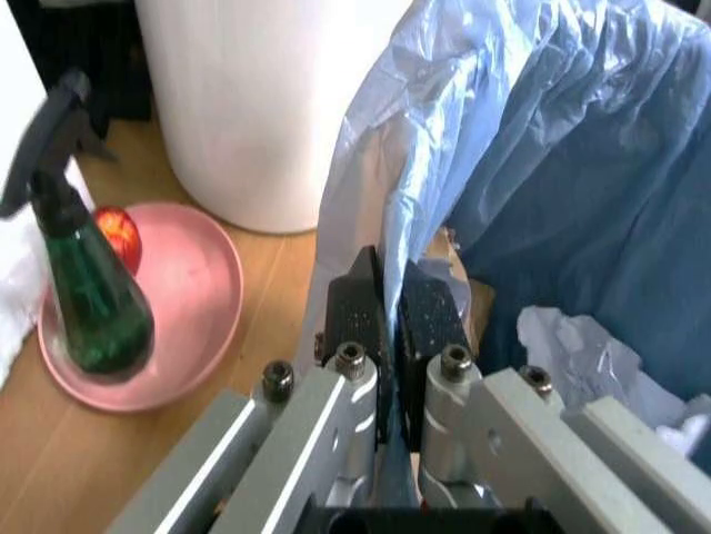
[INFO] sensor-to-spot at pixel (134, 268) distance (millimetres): 423
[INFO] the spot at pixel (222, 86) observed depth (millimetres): 397
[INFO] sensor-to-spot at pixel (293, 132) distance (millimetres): 433
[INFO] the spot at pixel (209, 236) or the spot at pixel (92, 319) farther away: spot at pixel (209, 236)
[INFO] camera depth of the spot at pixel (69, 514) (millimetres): 338
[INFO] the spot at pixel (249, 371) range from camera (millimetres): 440
